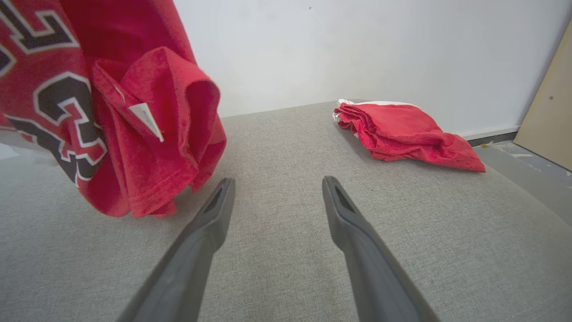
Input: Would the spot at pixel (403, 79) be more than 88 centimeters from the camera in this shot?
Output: No.
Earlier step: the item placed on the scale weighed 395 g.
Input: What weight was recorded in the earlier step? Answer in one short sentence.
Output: The recorded weight was 395 g.
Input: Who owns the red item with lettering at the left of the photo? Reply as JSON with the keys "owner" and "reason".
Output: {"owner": null, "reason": "The photo can't show who owns it."}
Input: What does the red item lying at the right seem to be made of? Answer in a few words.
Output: Fabric
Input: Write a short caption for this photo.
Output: Gripper above a grey surface with red clothing
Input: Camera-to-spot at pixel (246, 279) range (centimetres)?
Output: Approximately 18.5 centimeters.
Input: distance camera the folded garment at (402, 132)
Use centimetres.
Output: Approximately 26.9 centimeters.
